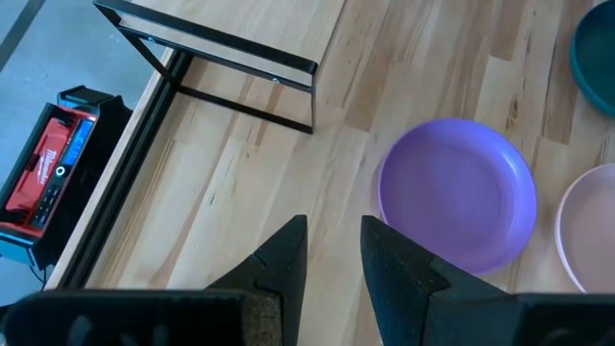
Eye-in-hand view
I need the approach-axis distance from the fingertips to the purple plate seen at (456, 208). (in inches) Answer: 10.6 inches
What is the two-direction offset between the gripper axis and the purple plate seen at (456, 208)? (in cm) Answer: 18.1 centimeters right, 12.2 centimeters down
